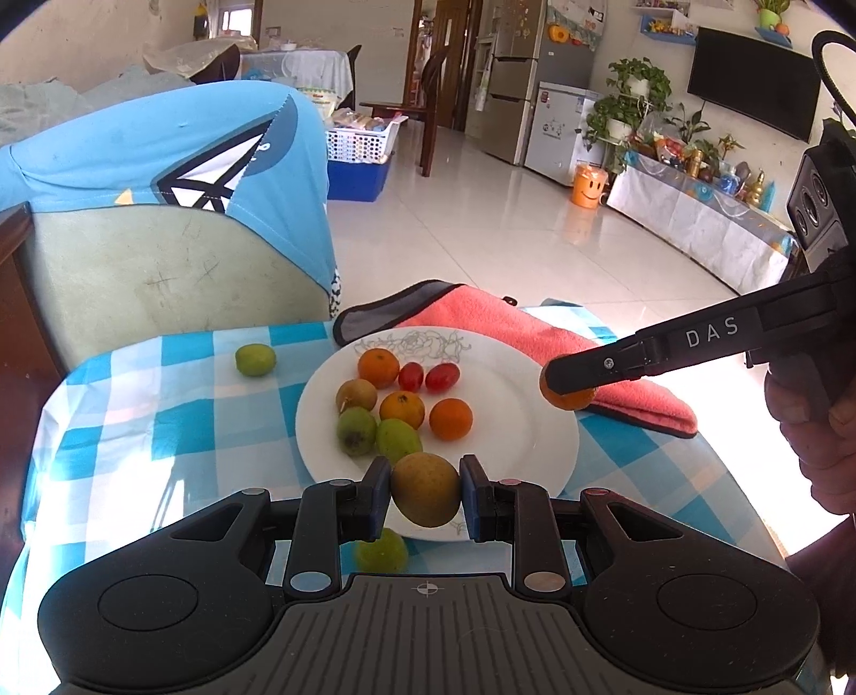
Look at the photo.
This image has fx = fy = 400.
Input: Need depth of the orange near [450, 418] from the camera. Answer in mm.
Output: about 266 mm
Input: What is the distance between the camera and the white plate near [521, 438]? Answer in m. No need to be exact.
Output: about 0.28 m
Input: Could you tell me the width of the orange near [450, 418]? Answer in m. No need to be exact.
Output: about 0.03 m
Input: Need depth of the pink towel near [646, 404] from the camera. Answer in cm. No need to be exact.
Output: about 31 cm
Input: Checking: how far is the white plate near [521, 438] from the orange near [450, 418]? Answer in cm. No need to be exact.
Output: about 6 cm
